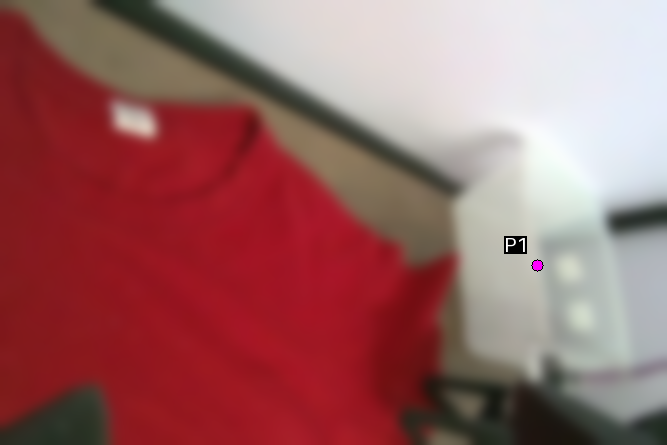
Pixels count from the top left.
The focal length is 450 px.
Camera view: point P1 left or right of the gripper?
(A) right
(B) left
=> A
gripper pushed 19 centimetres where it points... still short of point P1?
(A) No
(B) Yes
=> B
